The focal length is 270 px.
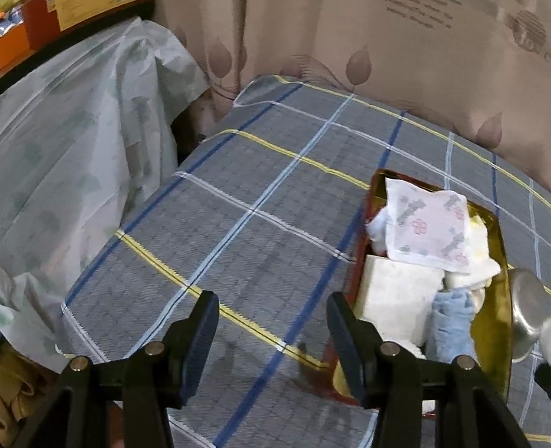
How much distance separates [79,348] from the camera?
0.606ft

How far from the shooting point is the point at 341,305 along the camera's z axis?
106mm

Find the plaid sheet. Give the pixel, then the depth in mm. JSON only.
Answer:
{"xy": [232, 195], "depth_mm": 305}

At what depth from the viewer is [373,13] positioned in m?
0.334

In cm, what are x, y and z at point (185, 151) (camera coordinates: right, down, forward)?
(-32.3, -25.8, 89.2)

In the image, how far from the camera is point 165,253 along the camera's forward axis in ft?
0.836

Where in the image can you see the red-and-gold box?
(497,316)

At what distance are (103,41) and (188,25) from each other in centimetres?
22.1

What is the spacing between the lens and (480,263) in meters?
0.202

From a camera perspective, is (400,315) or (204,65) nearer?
(400,315)

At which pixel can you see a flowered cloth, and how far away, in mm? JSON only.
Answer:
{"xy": [427, 225], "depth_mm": 206}

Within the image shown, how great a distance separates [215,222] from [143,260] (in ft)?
0.287

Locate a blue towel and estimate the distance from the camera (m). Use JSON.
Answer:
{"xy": [451, 324], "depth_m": 0.163}

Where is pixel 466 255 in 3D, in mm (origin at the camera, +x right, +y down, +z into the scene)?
(177, 29, 200)

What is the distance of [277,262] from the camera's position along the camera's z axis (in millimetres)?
258

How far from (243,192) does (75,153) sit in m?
0.501

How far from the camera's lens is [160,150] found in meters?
0.724

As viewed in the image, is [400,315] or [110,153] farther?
[110,153]

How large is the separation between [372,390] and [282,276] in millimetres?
186

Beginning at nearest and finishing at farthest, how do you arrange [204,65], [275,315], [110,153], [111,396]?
[111,396]
[275,315]
[110,153]
[204,65]

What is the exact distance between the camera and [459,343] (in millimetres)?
161
